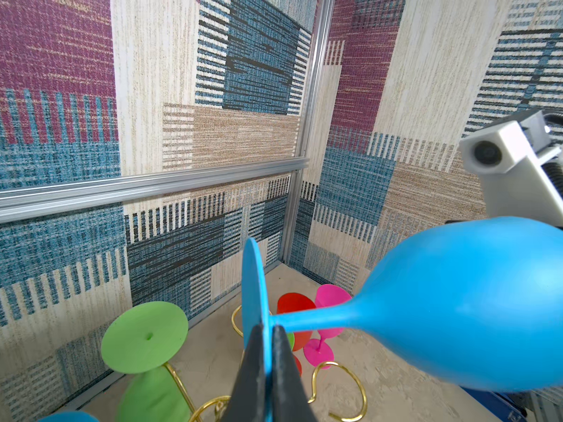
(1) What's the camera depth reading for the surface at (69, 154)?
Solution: The depth is 32.6cm.
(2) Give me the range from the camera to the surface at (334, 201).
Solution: It's about 80.8cm away.
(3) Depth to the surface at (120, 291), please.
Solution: 46.7cm.
